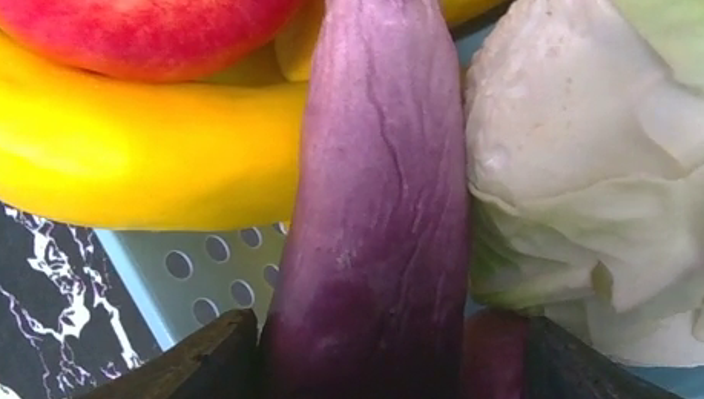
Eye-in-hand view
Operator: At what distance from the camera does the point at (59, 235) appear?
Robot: about 306 mm
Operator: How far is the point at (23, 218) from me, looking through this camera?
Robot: about 314 mm
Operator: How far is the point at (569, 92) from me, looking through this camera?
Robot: about 116 mm
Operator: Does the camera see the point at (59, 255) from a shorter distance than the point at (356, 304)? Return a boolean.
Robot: false
